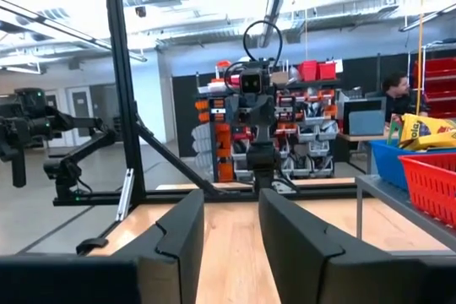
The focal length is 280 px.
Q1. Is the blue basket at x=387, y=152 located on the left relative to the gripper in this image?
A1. No.

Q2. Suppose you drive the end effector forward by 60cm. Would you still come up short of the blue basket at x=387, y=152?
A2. No.

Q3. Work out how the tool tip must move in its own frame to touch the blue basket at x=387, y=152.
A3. Right by 23.7cm / down by 7.4cm / forward by 25.6cm.

